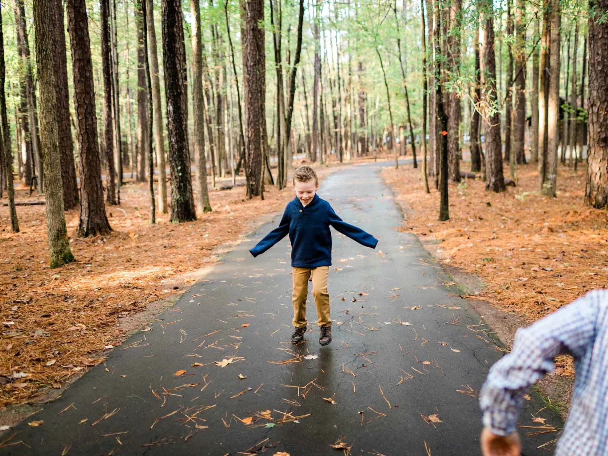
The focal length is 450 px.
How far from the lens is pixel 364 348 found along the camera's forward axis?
4.94 m

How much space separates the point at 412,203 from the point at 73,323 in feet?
44.0

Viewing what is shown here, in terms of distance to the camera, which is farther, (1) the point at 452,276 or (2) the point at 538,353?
(1) the point at 452,276

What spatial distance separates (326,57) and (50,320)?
147ft

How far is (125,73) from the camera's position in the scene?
29534mm

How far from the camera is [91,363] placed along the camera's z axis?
4.75 m

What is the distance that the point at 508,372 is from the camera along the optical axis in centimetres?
155

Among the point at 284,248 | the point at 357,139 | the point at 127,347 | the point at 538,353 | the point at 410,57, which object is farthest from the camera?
the point at 357,139

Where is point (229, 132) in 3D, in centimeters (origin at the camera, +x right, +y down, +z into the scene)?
(-529, -678, 3183)

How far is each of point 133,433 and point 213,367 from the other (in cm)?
120

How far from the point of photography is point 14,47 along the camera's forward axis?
64.3 feet

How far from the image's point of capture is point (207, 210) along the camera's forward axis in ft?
53.1

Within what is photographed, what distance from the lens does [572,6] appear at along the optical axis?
482 inches

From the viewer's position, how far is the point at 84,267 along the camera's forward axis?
9023 mm

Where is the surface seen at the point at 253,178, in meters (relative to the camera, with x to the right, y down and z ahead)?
(-2.20, -2.16, 19.74)

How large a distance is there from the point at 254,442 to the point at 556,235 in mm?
9428

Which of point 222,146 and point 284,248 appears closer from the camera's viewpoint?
point 284,248

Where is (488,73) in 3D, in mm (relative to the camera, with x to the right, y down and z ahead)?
(4295, -3585, 10349)

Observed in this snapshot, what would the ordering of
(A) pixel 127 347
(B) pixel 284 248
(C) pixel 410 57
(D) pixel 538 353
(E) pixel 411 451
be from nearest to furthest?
(D) pixel 538 353, (E) pixel 411 451, (A) pixel 127 347, (B) pixel 284 248, (C) pixel 410 57

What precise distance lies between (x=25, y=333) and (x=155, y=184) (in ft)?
83.8

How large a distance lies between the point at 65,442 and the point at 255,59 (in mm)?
18168

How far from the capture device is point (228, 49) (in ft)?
107

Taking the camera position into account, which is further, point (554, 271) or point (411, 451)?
point (554, 271)
